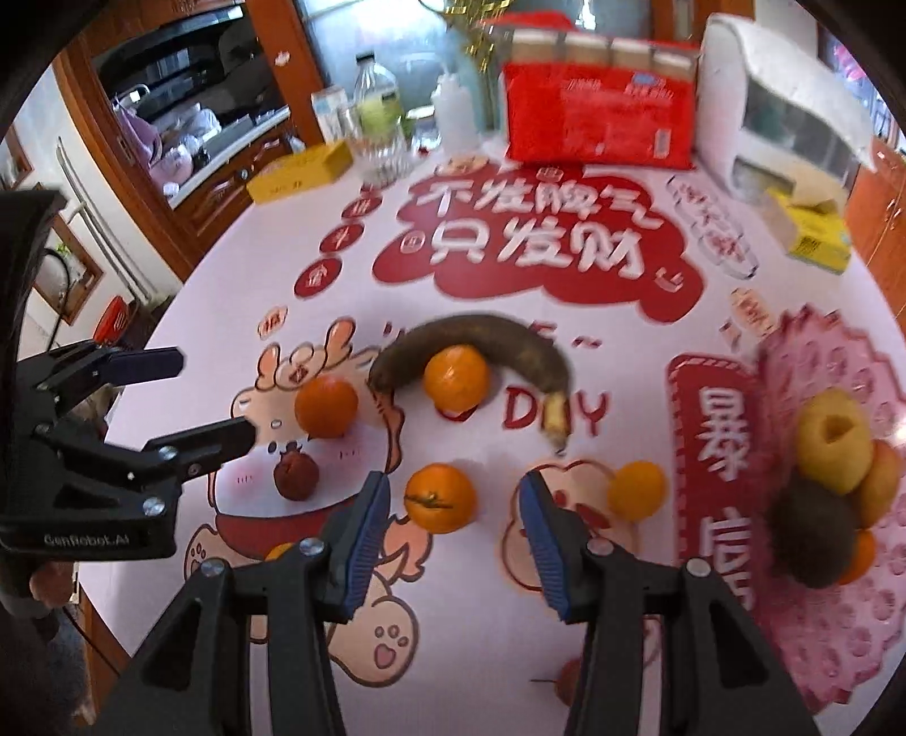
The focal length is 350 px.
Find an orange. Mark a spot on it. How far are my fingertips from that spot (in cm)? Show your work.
Where the fingertips would meet: at (457, 485), depth ≈ 12.9 cm
Orange: at (439, 499), depth ≈ 17.1 cm
Ahead = object depth - fingertip depth = 17.1 - 12.9 = 4.2 cm
Right of the fingertips ≈ -0.9 cm
Down from the fingertips ≈ 1.9 cm
Straight-line distance = √(ahead² + right² + down²) = √(4.2² + (-0.9)² + 1.9²) = 4.7 cm
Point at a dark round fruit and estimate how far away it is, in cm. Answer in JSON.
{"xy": [297, 474], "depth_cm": 19.9}
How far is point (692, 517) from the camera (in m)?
0.17
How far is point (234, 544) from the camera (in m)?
0.20
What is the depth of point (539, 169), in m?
0.38
